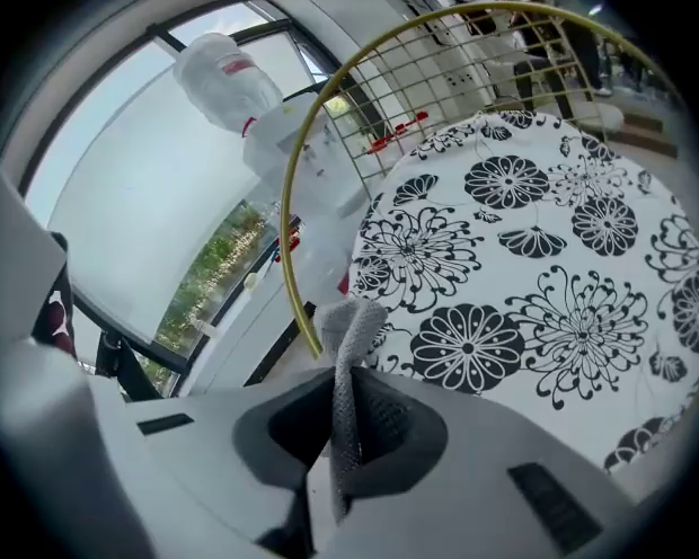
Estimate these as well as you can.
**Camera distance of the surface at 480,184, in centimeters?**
17.4cm

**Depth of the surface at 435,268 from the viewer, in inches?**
6.9in

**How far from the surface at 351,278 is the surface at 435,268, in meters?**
0.099m

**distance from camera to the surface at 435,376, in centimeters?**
11.8cm

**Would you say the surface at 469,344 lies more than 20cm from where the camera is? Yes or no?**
No

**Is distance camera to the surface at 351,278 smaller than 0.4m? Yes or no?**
Yes

